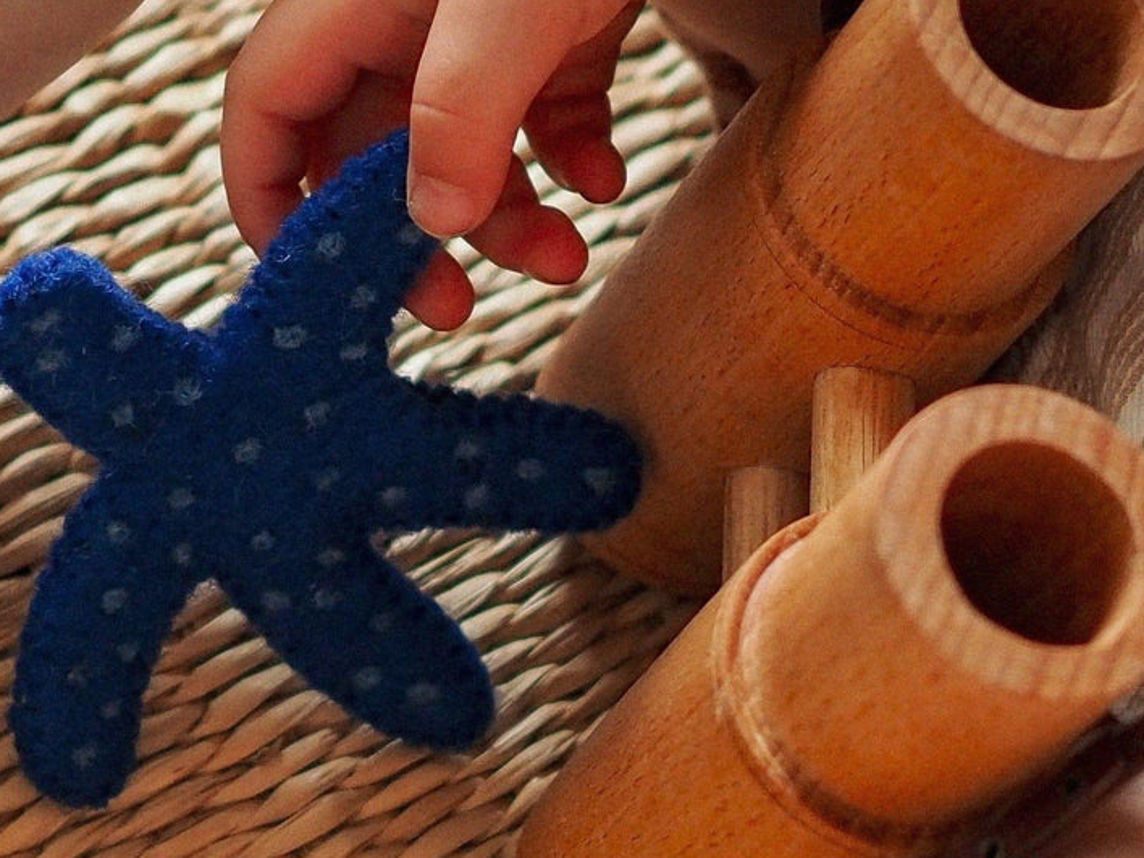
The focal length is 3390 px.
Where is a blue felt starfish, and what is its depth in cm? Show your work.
Location: (270, 482)
Edges: (31, 605), (601, 419)
Size in pixels = √((601 - 31)² + (605 - 419)²) = 600 px
Physical size ≈ 7.3 cm
Distance = focal length × physical size / size in pixels = 3390 × 7.3 / 600 = 41.2 cm
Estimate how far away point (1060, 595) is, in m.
0.354
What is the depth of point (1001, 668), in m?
0.333
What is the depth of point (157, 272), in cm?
47.7
